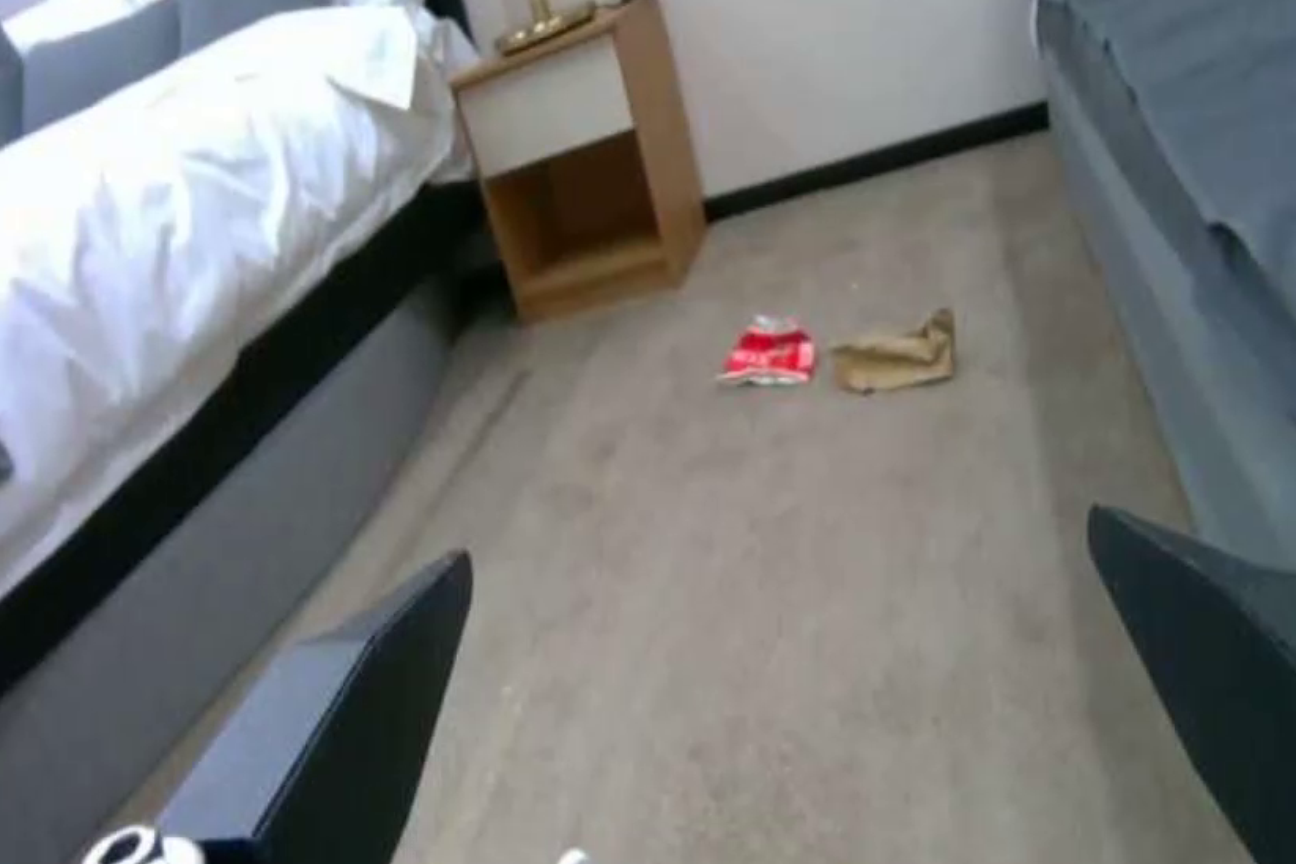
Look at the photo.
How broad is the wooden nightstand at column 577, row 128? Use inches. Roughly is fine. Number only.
19
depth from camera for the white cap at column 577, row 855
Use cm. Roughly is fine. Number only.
67
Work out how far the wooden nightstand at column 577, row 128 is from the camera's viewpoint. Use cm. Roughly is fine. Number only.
161
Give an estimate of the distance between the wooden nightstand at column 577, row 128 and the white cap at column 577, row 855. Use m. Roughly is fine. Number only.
1.24
